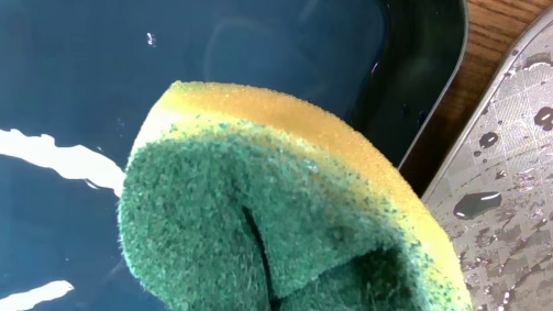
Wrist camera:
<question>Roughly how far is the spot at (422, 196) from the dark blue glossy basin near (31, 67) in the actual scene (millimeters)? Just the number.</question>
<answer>172</answer>
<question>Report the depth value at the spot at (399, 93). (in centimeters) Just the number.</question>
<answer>12.3</answer>
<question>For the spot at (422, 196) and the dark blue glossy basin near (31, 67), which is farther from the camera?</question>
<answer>spot at (422, 196)</answer>
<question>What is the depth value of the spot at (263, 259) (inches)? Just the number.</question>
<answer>2.5</answer>
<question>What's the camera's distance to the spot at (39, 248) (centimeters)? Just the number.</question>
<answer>16.8</answer>
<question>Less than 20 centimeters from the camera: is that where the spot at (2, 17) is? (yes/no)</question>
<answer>yes</answer>
